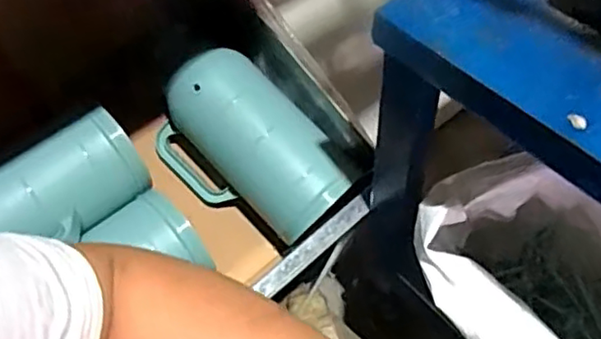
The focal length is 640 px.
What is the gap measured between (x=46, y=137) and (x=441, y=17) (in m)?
0.510

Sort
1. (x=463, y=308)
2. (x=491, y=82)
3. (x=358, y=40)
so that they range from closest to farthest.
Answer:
(x=491, y=82)
(x=463, y=308)
(x=358, y=40)

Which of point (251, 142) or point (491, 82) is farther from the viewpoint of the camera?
point (251, 142)

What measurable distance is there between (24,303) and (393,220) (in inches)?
25.63

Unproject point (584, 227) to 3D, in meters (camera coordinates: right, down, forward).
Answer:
(0.421, 0.086, 0.937)

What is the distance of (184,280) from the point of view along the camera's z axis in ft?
1.174

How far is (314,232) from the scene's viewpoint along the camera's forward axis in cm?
86.3

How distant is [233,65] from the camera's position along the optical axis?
928mm

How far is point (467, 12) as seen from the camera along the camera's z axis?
616 mm

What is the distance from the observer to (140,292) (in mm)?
353

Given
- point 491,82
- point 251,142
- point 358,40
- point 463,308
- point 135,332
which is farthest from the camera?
point 358,40

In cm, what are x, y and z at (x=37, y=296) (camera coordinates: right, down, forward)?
(-12.2, 5.9, 30.0)

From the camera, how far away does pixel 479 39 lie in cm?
59.0

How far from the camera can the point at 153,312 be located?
1.144ft

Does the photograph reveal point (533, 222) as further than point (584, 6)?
Yes

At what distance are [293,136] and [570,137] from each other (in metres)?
0.459

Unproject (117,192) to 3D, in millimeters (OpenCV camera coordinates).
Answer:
(-247, 30, 865)

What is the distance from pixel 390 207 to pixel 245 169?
20.9 centimetres

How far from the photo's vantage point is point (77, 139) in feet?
2.724

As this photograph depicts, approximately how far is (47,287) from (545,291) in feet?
2.594

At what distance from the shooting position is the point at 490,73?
1.811ft

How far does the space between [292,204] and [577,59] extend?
1.474 ft

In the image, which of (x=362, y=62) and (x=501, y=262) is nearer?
(x=501, y=262)
